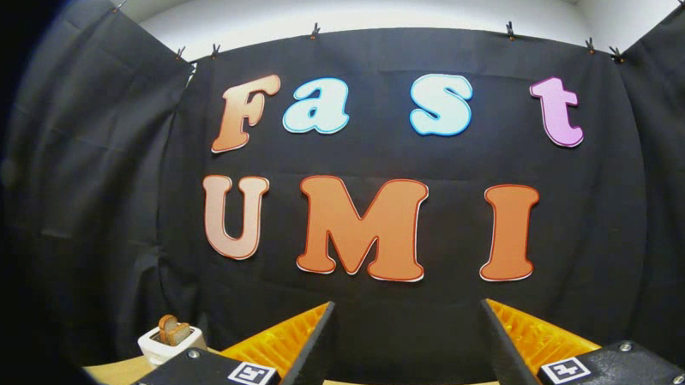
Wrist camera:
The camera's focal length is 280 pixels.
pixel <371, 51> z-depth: 84.8 centimeters
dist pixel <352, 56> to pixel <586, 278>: 108.8 centimeters
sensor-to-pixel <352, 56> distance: 86.8 centimeters
